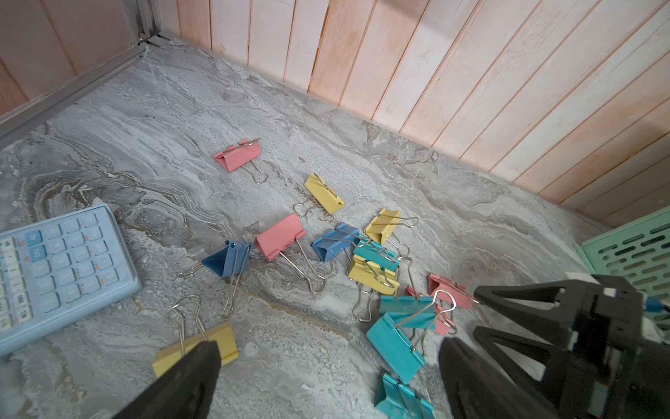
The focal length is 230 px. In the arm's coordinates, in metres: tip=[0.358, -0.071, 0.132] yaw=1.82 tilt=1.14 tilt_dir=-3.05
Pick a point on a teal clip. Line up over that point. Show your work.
Teal clip: at (399, 403)
Spot straight below the gripper: (282, 374)
Gap right in the picture ≈ 0.092 m
Gap up in the picture ≈ -0.018 m
Picture right, in the arm's axes = (cos(yaw), sin(yaw)) = (cos(1.82), sin(1.82)) = (-0.247, 0.969)
Picture up, in the arm's axes = (-sin(yaw), cos(yaw)) = (-0.969, -0.247)
Move = gap right × picture right + gap up × picture up = 0.092 × (-0.247, 0.969) + (-0.018) × (-0.969, -0.247) = (-0.005, 0.094) m
Goal = tip + move = (0.358, -0.071) + (-0.005, 0.094) = (0.353, 0.023) m
Distance to move = √((-0.005)² + 0.094²) = 0.094 m
Already lined up (within 0.02 m)? 0.094 ≥ 0.02, so no
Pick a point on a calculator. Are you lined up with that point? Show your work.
Calculator: at (66, 264)
Spot straight below the gripper: (282, 374)
Gap right in the picture ≈ -0.163 m
Gap up in the picture ≈ 0.058 m
Picture right, in the arm's axes = (cos(yaw), sin(yaw)) = (cos(1.82), sin(1.82)) = (-0.247, 0.969)
Picture up, in the arm's axes = (-sin(yaw), cos(yaw)) = (-0.969, -0.247)
Move = gap right × picture right + gap up × picture up = -0.163 × (-0.247, 0.969) + 0.058 × (-0.969, -0.247) = (-0.016, -0.172) m
Goal = tip + move = (0.358, -0.071) + (-0.016, -0.172) = (0.342, -0.243) m
Distance to move = √((-0.016)² + (-0.172)²) = 0.173 m
Lined up (within 0.02 m)? 0.173 ≥ 0.02, so no
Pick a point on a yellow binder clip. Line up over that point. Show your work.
Yellow binder clip: at (226, 339)
Spot straight below the gripper: (282, 374)
Gap right in the picture ≈ -0.045 m
Gap up in the picture ≈ 0.018 m
Picture right, in the arm's axes = (cos(yaw), sin(yaw)) = (cos(1.82), sin(1.82)) = (-0.247, 0.969)
Picture up, in the arm's axes = (-sin(yaw), cos(yaw)) = (-0.969, -0.247)
Move = gap right × picture right + gap up × picture up = -0.045 × (-0.247, 0.969) + 0.018 × (-0.969, -0.247) = (-0.006, -0.048) m
Goal = tip + move = (0.358, -0.071) + (-0.006, -0.048) = (0.352, -0.119) m
Distance to move = √((-0.006)² + (-0.048)²) = 0.048 m
Already lined up (within 0.02 m)? 0.048 ≥ 0.02, so no
